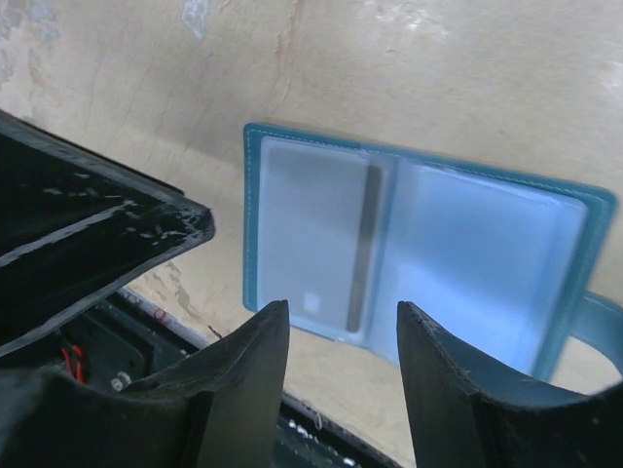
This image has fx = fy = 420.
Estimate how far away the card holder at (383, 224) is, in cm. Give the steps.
Physical span ≈ 16.0 cm
Opposite edges: (244, 228), (585, 290)
Span in pixels = √((585 − 244)² + (290 − 228)²) = 347 px
Distance = focal length × physical span / span in pixels = 420 × 16.0 / 347 = 19.4 cm
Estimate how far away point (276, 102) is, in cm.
19.4
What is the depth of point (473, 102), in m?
0.162
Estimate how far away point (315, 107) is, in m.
0.187
